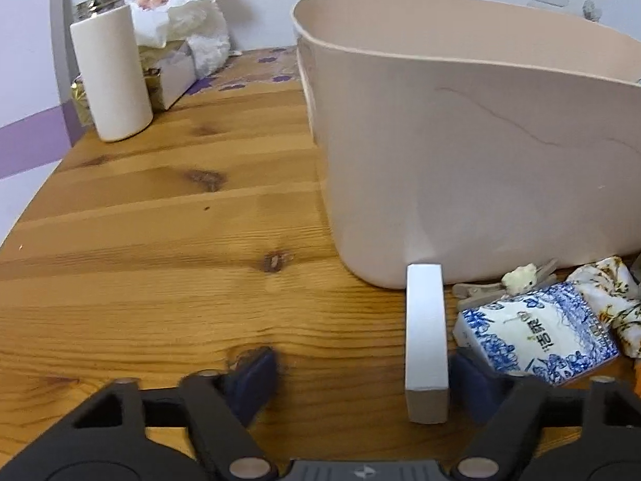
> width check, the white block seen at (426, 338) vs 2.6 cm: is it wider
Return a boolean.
False
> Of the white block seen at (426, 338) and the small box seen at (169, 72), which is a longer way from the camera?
The small box is more distant.
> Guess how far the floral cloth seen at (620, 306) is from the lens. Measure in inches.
The floral cloth seen at (620, 306) sits about 6.2 in away.
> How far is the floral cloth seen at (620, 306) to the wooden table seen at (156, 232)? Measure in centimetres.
They're about 26.9 cm apart.
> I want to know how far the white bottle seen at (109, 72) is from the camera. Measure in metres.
The depth is 0.276 m.
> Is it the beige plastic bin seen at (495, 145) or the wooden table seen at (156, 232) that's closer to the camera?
The beige plastic bin is in front.
